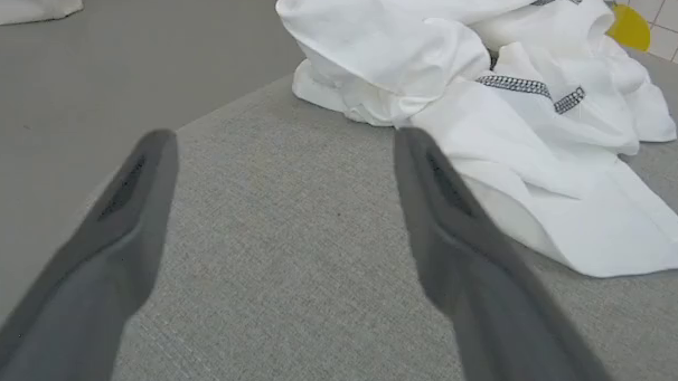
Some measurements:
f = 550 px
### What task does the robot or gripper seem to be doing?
It seems to be getting ready to handle a crumpled piece of cloth, perhaps to straighten or fold it.

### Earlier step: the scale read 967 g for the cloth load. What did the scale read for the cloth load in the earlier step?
The scale read 967 g for the cloth load.

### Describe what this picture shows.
Two dark gripper fingers are open over a grey surface, with a crumpled white cloth with dark patterned trim to the right and a bit of yellow in the top right corner.

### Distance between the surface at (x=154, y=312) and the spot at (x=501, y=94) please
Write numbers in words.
twenty-three centimetres

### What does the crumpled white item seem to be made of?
Thin woven fabric

